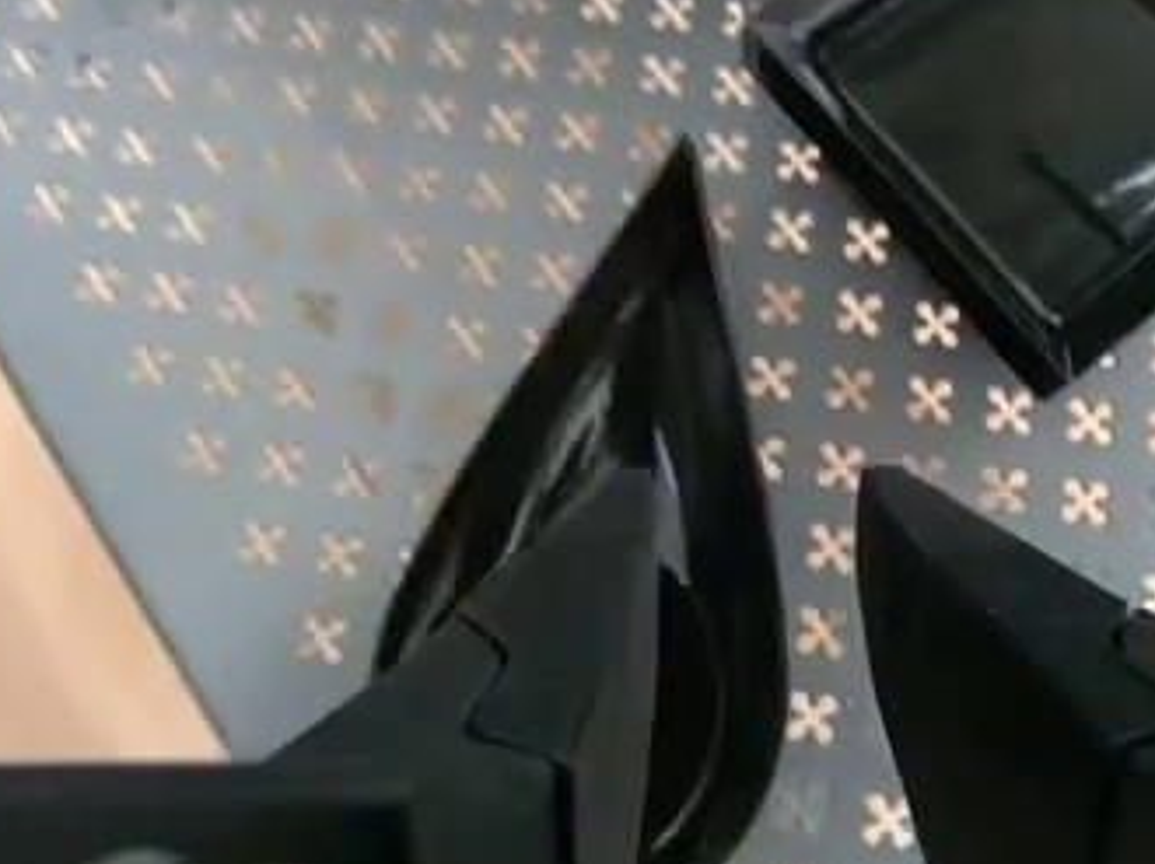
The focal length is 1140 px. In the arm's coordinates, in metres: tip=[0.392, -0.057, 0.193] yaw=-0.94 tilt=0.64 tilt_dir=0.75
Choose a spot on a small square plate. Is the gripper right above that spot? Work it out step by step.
Small square plate: at (1093, 64)
Where the gripper would land: (782, 566)
Gap right in the picture ≈ 0.044 m
Gap up in the picture ≈ 0.065 m
Picture right, in the arm's axes = (cos(yaw), sin(yaw)) = (cos(-0.94), sin(-0.94)) = (0.590, -0.808)
Picture up, in the arm's axes = (-sin(yaw), cos(yaw)) = (0.808, 0.590)
Move = gap right × picture right + gap up × picture up = 0.044 × (0.590, -0.808) + 0.065 × (0.808, 0.590) = (0.078, 0.003) m
Target = tip + move = (0.392, -0.057) + (0.078, 0.003) = (0.470, -0.054) m
Length of the move = √(0.078² + 0.003²) = 0.078 m
Lined up (within 0.02 m)? 0.078 ≥ 0.02, so no
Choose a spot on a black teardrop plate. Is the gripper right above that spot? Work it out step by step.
Black teardrop plate: at (607, 428)
Where the gripper would land: (782, 566)
Gap right in the picture ≈ -0.022 m
Gap up in the picture ≈ 0.017 m
Picture right, in the arm's axes = (cos(yaw), sin(yaw)) = (cos(-0.94), sin(-0.94)) = (0.590, -0.808)
Picture up, in the arm's axes = (-sin(yaw), cos(yaw)) = (0.808, 0.590)
Move = gap right × picture right + gap up × picture up = -0.022 × (0.590, -0.808) + 0.017 × (0.808, 0.590) = (0.001, 0.028) m
Target = tip + move = (0.392, -0.057) + (0.001, 0.028) = (0.393, -0.029) m
Length of the move = √(0.001² + 0.028²) = 0.028 m
Lined up (within 0.02 m)? 0.028 ≥ 0.02, so no
